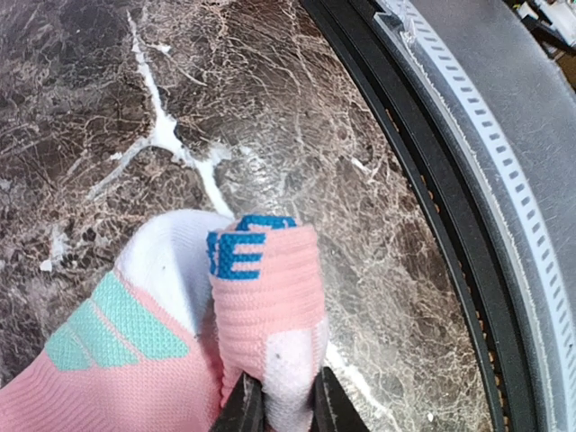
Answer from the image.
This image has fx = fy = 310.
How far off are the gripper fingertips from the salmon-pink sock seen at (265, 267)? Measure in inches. Estimated at 1.7 inches.
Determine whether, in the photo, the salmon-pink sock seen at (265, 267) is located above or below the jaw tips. In the photo, the salmon-pink sock seen at (265, 267) is above the jaw tips.
